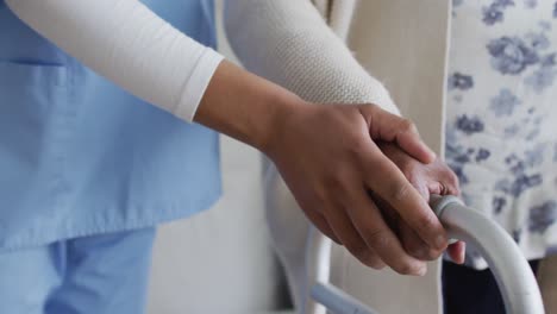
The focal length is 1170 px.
The ribbed sleeve cuff at 198,85 lies at roughly 108.5 centimetres from the camera.
At its longest, the ribbed sleeve cuff at 198,85 measures roughly 7.0 centimetres.
